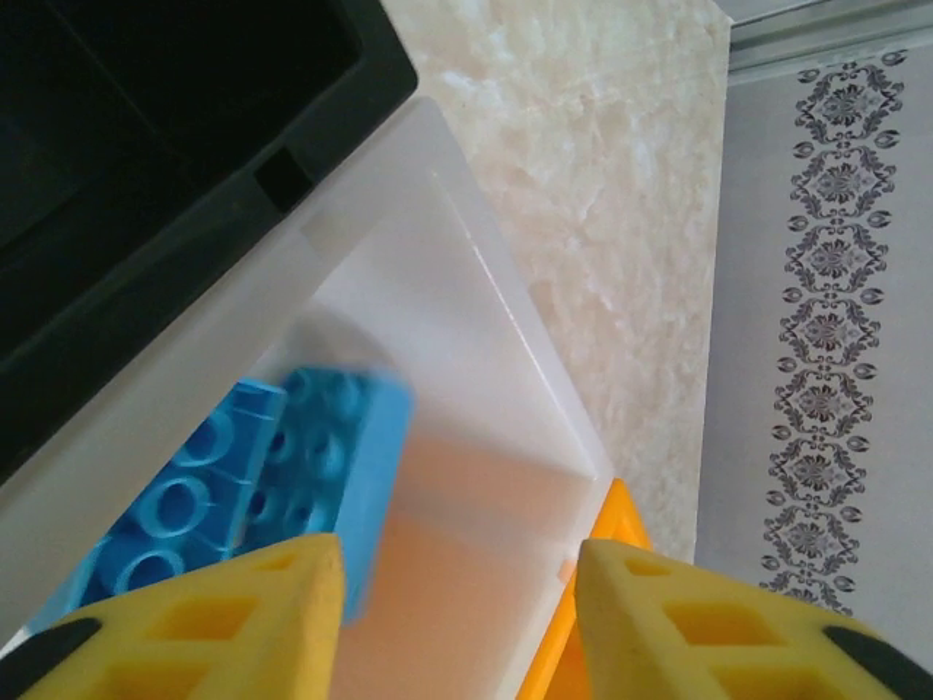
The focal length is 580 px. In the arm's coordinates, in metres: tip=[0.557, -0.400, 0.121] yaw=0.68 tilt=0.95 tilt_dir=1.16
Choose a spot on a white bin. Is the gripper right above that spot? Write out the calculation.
White bin: pixel (481, 336)
Where the gripper would land: (249, 487)
Gap right in the image ≈ 0.036 m
Gap up in the image ≈ 0.037 m
Image right, in the arm's axes = (cos(yaw), sin(yaw)) = (cos(0.68), sin(0.68)) = (0.778, 0.629)
Image up, in the arm's axes = (-sin(yaw), cos(yaw)) = (-0.629, 0.778)
Move = gap right · image right + gap up · image up = 0.036 · (0.778, 0.629) + 0.037 · (-0.629, 0.778) = (0.005, 0.051) m
Goal = tip + move = (0.557, -0.400) + (0.005, 0.051) = (0.562, -0.349) m
Distance to move = √(0.005² + 0.051²) = 0.051 m
Lined up (within 0.02 m)? 0.051 ≥ 0.02, so no
